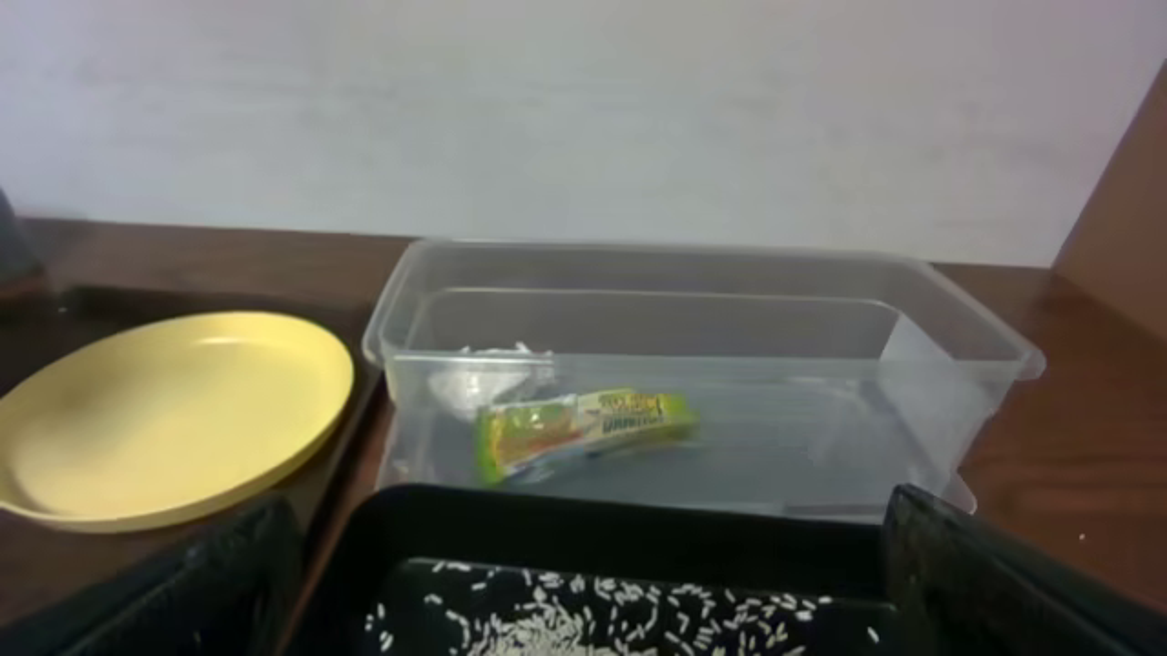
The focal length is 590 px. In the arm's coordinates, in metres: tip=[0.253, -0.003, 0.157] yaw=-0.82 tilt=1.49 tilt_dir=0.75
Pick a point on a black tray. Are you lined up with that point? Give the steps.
Black tray: at (620, 549)
Spot straight below the gripper: below the picture
Gap right in the picture: about 0.025 m
Gap up in the picture: about 0.120 m
Picture right, in the arm's axes = (cos(yaw), sin(yaw)) = (cos(-0.82), sin(-0.82)) = (0.682, -0.731)
Picture up, in the arm's axes = (-sin(yaw), cos(yaw)) = (0.731, 0.682)
Move = gap right * picture right + gap up * picture up = 0.025 * (0.682, -0.731) + 0.120 * (0.731, 0.682) = (0.105, 0.064) m
New position = tip + move = (0.253, -0.003) + (0.105, 0.064) = (0.358, 0.061) m
Distance to move = sqrt(0.105^2 + 0.064^2) = 0.123 m
Lined up (within 0.02 m)? 0.123 >= 0.02, so no
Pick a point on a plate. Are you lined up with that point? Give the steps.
Plate: at (174, 410)
Spot straight below the gripper: below the picture
Gap right in the picture: about -0.240 m
Gap up in the picture: about 0.218 m
Picture right, in the arm's axes = (cos(yaw), sin(yaw)) = (cos(-0.82), sin(-0.82)) = (0.682, -0.731)
Picture up, in the arm's axes = (-sin(yaw), cos(yaw)) = (0.731, 0.682)
Move = gap right * picture right + gap up * picture up = -0.240 * (0.682, -0.731) + 0.218 * (0.731, 0.682) = (-0.004, 0.324) m
New position = tip + move = (0.253, -0.003) + (-0.004, 0.324) = (0.249, 0.321) m
Distance to move = sqrt((-0.004)^2 + 0.324^2) = 0.324 m
Lined up (within 0.02 m)? 0.324 >= 0.02, so no
